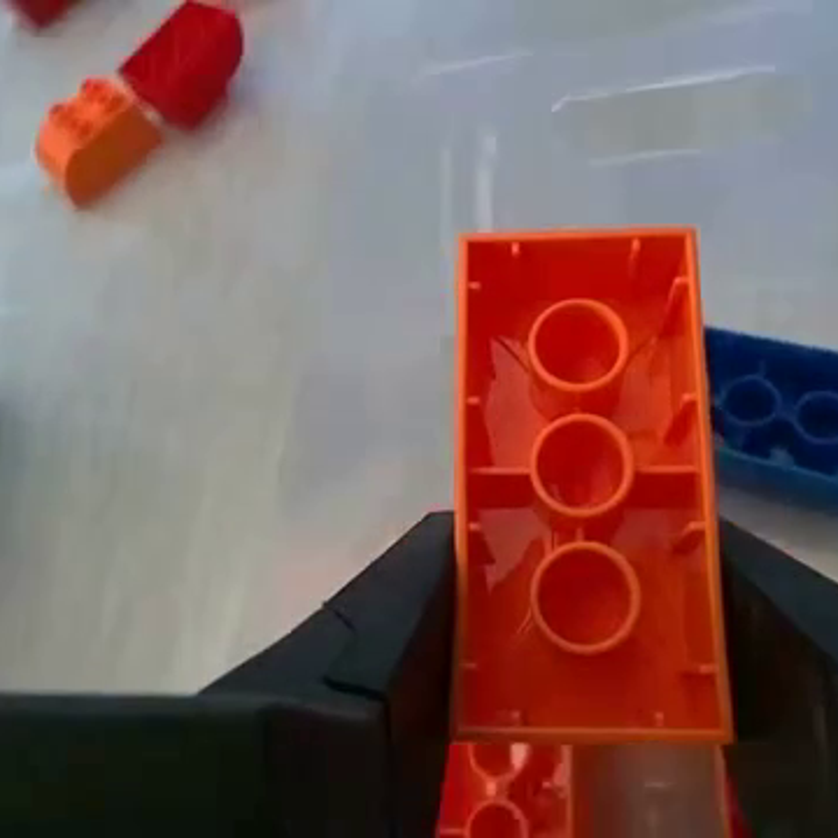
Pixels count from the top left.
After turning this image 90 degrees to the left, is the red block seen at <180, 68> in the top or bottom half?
Bottom.
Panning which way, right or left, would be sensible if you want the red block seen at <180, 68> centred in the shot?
Left.
